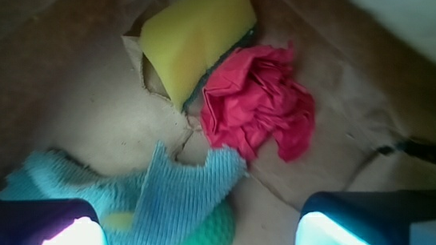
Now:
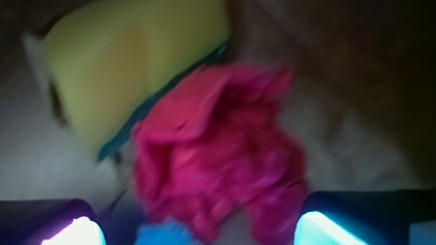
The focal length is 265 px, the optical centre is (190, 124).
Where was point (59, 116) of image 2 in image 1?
[146, 87]
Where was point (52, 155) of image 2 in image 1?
[141, 113]
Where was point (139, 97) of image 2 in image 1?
[202, 70]
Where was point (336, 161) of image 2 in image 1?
[339, 104]
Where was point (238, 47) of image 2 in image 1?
[263, 28]
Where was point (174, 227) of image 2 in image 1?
[227, 148]
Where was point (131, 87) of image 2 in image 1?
[197, 65]
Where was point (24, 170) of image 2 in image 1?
[124, 124]
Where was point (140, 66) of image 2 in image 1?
[201, 52]
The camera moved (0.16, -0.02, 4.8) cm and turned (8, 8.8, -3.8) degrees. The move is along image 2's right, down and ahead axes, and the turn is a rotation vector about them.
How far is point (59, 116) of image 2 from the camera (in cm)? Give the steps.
In image 1: (146, 87)
Lens distortion: small
Corrected for the turn = (146, 87) rotated by (-8, -8.8, 3.8) degrees = (105, 119)
Parallax in x = 105 − 59 = 46 px
Pixels from centre = 105 − 190 = -85 px
Depth = (focal length × move right − pixels from centre × move ahead) / parallax = (265 × 0.16 − (-85) × 4.8) / 46 = (42.4 − (-408)) / 46 = 450.4 / 46 = 9.8 cm
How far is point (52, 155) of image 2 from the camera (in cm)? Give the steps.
In image 1: (141, 113)
Lens distortion: small
Corrected for the turn = (141, 113) rotated by (-8, -8.8, 3.8) degrees = (97, 146)
Parallax in x = 97 − 52 = 45 px
Pixels from centre = 97 − 190 = -93 px
Depth = (focal length × move right − pixels from centre × move ahead) / parallax = (265 × 0.16 − (-93) × 4.8) / 45 = (42.4 − (-446.4)) / 45 = 488.8 / 45 = 10.9 cm
